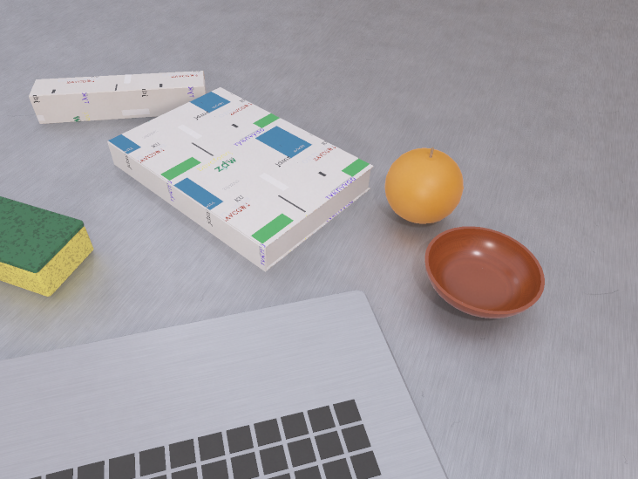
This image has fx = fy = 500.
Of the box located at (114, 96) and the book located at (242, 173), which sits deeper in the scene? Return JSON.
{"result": "box"}

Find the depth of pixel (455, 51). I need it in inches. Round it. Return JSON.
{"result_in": 31}

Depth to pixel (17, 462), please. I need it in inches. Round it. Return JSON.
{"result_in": 13}

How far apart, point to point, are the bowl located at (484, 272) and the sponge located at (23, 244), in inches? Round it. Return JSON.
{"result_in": 16}

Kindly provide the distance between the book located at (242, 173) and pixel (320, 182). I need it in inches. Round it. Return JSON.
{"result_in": 3}

